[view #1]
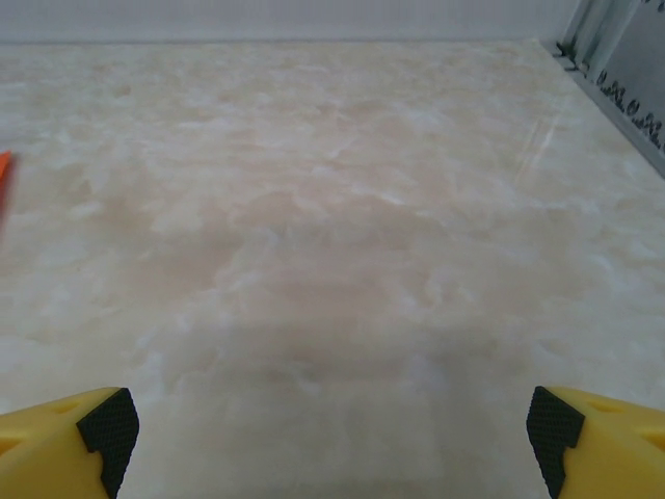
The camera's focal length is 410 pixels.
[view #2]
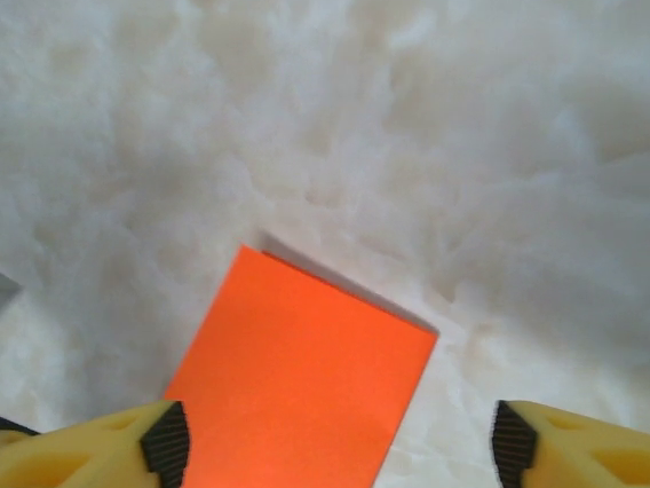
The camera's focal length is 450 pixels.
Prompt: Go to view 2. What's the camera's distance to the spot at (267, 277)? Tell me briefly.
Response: Roughly 20.4 centimetres from the viewpoint.

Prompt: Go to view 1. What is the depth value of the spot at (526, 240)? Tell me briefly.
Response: Around 22.6 centimetres.

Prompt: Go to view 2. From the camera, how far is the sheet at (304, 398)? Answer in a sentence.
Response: Its depth is about 18.7 centimetres.

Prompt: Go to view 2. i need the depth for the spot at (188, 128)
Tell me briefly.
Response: Roughly 27.2 centimetres from the viewpoint.

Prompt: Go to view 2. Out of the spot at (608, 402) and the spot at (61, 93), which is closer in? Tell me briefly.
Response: Going with the spot at (608, 402).

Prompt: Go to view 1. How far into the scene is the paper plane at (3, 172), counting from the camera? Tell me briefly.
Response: Depth: 24.5 centimetres.

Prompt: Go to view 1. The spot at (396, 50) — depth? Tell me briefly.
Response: Maybe 37.2 centimetres.

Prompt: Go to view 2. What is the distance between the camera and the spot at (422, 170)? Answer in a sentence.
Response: It's 19.4 centimetres away.

